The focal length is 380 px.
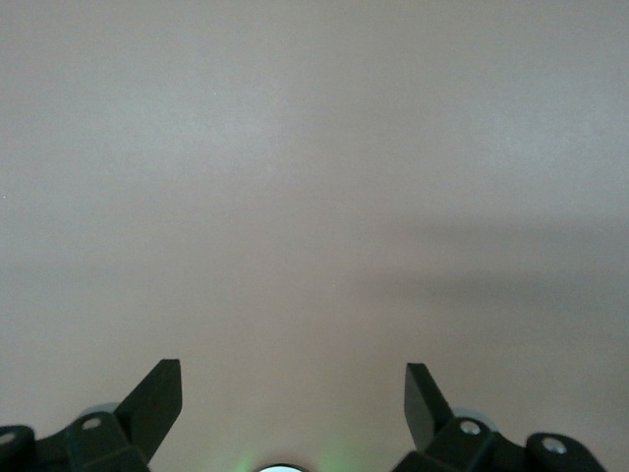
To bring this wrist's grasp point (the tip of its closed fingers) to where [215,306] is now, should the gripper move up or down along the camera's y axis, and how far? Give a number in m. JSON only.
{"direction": "down", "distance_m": 0.047}

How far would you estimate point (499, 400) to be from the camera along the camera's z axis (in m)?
0.638

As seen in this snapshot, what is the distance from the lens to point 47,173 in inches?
23.75

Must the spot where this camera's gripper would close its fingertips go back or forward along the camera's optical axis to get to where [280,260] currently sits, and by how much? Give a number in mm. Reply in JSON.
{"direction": "forward", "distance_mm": 449}

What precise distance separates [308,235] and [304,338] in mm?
174

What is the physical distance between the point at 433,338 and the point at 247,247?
340 millimetres

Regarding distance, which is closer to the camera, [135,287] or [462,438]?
[462,438]

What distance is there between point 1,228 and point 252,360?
1.527ft

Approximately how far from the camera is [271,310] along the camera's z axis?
62.8 cm

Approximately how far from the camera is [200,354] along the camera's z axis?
645mm

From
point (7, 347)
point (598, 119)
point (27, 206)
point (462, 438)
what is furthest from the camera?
point (7, 347)

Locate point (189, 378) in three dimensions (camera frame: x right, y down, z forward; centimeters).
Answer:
(-22.1, 23.7, 65.3)

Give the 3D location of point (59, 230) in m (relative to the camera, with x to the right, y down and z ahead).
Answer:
(-0.422, -0.016, 0.618)

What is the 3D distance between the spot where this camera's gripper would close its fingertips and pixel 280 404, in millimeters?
541

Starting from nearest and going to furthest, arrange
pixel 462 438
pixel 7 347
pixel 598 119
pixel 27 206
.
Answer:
pixel 462 438 < pixel 598 119 < pixel 27 206 < pixel 7 347

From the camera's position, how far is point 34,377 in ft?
2.173

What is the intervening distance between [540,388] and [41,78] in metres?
0.939

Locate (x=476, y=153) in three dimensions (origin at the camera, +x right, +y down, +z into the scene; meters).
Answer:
(0.241, -0.131, 0.576)

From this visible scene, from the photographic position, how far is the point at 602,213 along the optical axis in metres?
0.583

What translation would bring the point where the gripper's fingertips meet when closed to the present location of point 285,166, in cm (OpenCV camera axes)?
(-3.9, -17.6, 42.5)

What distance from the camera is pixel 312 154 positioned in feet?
1.918

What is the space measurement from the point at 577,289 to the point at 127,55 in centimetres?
78.9

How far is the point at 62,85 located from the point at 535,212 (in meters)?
0.755

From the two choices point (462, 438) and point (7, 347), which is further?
point (7, 347)

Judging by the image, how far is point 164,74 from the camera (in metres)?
0.572

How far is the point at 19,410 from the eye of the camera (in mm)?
674

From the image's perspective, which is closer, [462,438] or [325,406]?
[462,438]
